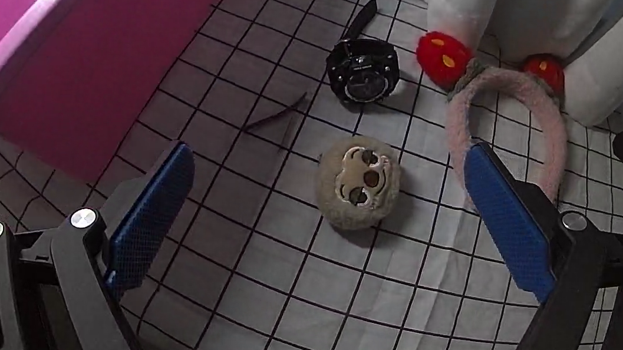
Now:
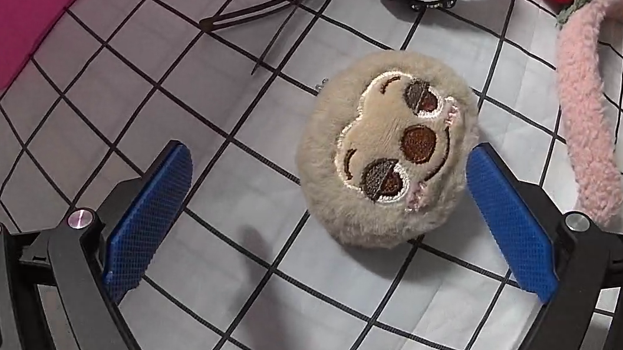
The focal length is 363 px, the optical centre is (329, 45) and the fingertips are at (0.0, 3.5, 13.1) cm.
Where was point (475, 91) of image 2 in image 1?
[397, 148]
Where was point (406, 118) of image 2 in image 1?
[364, 168]
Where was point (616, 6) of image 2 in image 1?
[485, 85]
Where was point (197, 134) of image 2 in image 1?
[252, 190]
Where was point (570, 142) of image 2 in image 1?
[456, 168]
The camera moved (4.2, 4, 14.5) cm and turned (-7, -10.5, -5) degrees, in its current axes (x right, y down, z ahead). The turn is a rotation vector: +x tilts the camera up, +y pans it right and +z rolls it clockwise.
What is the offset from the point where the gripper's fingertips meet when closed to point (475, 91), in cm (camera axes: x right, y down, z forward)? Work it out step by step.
In image 1: (397, 148)
Lens distortion: too large to triangulate
Depth by eye ~ 17.0 cm
Right of the camera ~ 7.3 cm
Down from the camera ~ 2.3 cm
Offset = (right, down, depth) - fingertips = (7.3, 2.3, 17.0) - (0.0, 3.5, 13.1) = (7.3, -1.2, 3.9) cm
Between the fingers? no
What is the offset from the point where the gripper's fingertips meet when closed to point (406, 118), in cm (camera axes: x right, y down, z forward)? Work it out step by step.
In image 1: (364, 168)
Lens distortion: too large to triangulate
Depth by eye ~ 12.2 cm
Right of the camera = (x - centre x) * depth / focal length = (406 - 329) * 12.2 / 363 = 2.6 cm
Down from the camera = (y - centre y) * depth / focal length = (118 - 45) * 12.2 / 363 = 2.5 cm
Offset = (right, down, depth) - fingertips = (2.6, 2.5, 12.2) - (0.0, 3.5, 13.1) = (2.6, -1.0, -0.9) cm
Between the fingers? maybe
